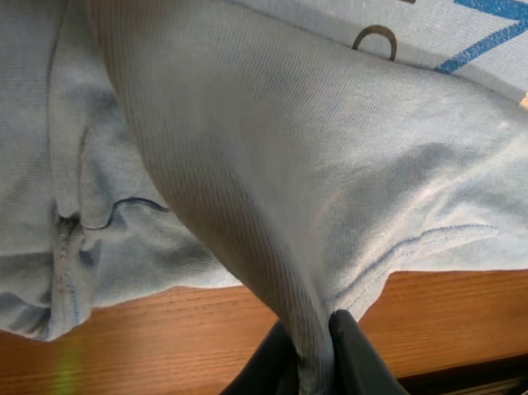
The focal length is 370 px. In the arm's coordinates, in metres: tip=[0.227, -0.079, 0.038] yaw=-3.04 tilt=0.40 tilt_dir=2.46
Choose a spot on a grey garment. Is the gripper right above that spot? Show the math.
Grey garment: at (339, 161)
Going straight down, the gripper lands at: (279, 201)
Offset right in the image ≈ 0.020 m
Offset up in the image ≈ 0.017 m
Image right, in the arm's axes = (cos(yaw), sin(yaw)) = (cos(-3.04), sin(-3.04)) = (-0.995, -0.101)
Image up, in the arm's axes = (-sin(yaw), cos(yaw)) = (0.101, -0.995)
Move = offset right × image right + offset up × image up = 0.020 × (-0.995, -0.101) + 0.017 × (0.101, -0.995) = (-0.018, -0.019) m
New position = tip + move = (0.227, -0.079) + (-0.018, -0.019) = (0.209, -0.098) m
Length of the move = √((-0.018)² + (-0.019)²) = 0.026 m
Lined up (within 0.02 m)? 0.026 ≥ 0.02, so no
